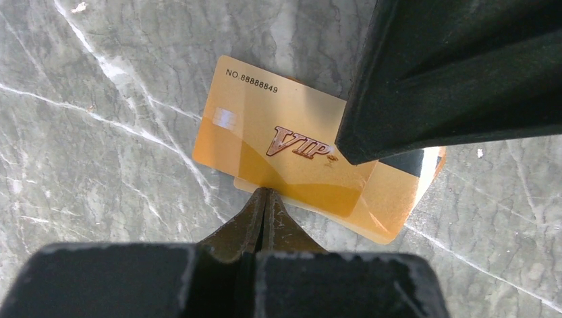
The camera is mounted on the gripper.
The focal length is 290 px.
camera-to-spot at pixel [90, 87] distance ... 147 millimetres
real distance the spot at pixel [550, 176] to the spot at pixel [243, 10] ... 163 millimetres
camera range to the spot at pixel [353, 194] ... 143 millimetres
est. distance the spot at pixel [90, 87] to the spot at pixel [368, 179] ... 147 millimetres
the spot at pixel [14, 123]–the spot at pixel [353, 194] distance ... 185 millimetres
